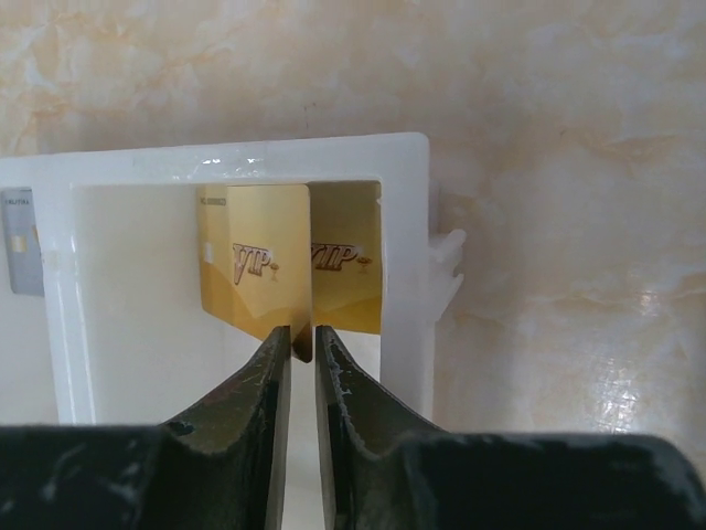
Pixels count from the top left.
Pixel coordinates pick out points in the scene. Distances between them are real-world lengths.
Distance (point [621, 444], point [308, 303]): 4.4 inches.
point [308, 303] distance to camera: 5.6 inches.
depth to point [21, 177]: 5.8 inches.
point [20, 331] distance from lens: 9.3 inches.
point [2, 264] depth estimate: 9.0 inches.
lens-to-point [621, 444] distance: 1.4 inches.
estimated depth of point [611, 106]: 6.4 inches.
